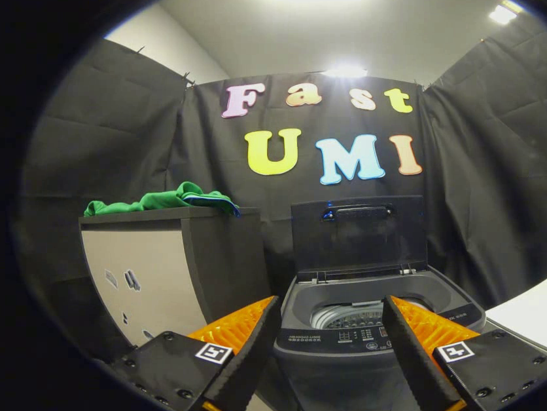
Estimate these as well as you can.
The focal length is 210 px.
As seen in the photo, which lies farther from the camera: the point at x=379, y=75 or the cabinet seen at x=173, y=271?
Answer: The point at x=379, y=75.
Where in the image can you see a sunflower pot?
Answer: Not found.
What's the range from the camera to the point at x=189, y=139? A rough figure will do.
Answer: 117 cm.
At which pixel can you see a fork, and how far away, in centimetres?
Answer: Not in frame.
